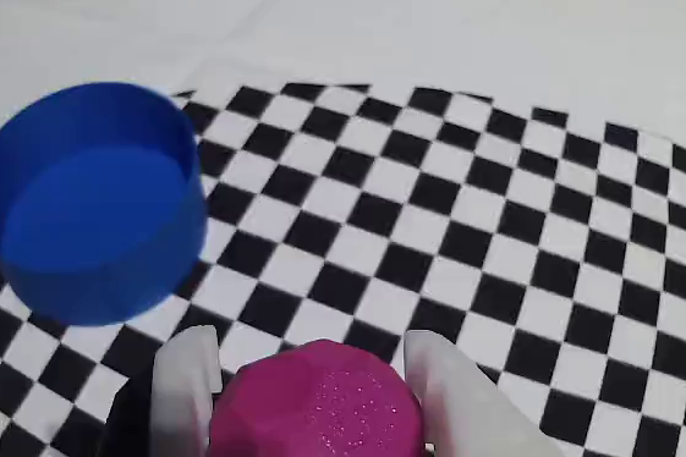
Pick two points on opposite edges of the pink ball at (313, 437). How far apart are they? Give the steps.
Physical size ≈ 3.3 cm
Opposite edges: (210, 437), (423, 437)
Size in pixels = 423 − 210 = 213 px
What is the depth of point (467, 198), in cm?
29.2
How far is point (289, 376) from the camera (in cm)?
10.0
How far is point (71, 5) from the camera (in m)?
0.388
